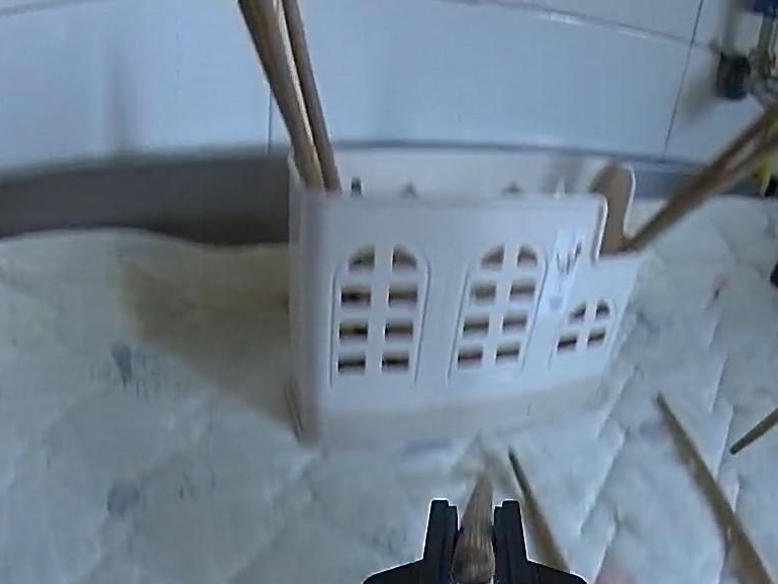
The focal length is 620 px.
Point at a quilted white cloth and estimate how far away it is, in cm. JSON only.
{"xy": [99, 504], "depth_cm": 26.4}
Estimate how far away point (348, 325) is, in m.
0.293
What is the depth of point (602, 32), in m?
0.429
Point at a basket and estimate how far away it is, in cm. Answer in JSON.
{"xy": [459, 308], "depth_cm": 30.7}
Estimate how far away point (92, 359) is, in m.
0.349
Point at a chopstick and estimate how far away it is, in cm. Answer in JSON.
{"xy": [307, 76], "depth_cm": 26.5}
